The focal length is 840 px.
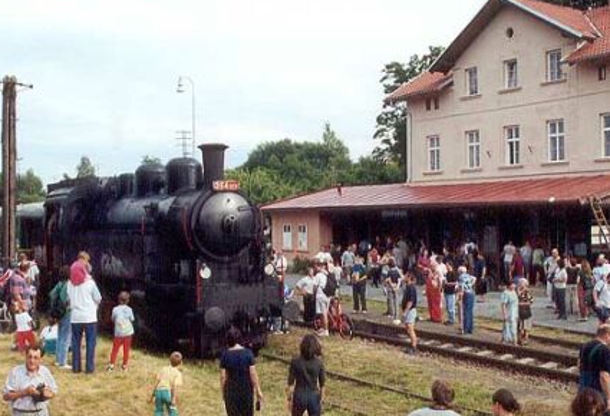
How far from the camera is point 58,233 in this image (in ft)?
64.9

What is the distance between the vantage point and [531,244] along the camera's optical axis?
28.2 metres

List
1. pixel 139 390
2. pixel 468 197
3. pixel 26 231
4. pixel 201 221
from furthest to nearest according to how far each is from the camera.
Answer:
pixel 468 197 > pixel 26 231 > pixel 201 221 > pixel 139 390

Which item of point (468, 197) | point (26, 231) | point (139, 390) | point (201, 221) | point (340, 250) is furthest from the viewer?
point (340, 250)

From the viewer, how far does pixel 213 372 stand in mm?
14735

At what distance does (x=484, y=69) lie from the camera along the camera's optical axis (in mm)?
33229

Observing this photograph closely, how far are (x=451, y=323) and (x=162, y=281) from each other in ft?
26.0

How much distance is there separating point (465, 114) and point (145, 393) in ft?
79.4

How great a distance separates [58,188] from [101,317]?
4.17 meters

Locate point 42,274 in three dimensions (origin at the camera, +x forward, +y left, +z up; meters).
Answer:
(21.43, 6.61, -1.68)

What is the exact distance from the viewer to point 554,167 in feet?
98.9

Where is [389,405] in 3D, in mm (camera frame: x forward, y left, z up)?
(12568, -1270, -2960)

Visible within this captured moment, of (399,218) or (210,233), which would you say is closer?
(210,233)

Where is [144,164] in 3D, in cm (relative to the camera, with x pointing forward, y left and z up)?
(1733, 327, 89)

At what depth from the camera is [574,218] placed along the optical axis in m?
27.0

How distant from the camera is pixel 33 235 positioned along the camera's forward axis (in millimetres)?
23063

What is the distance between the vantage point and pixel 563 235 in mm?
27496

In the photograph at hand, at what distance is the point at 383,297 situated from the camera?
25905 mm

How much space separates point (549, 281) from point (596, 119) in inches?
345

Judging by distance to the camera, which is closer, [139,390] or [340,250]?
[139,390]

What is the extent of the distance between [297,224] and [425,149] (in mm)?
6515

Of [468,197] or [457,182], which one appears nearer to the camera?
[468,197]

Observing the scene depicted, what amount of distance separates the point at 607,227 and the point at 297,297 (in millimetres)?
9271
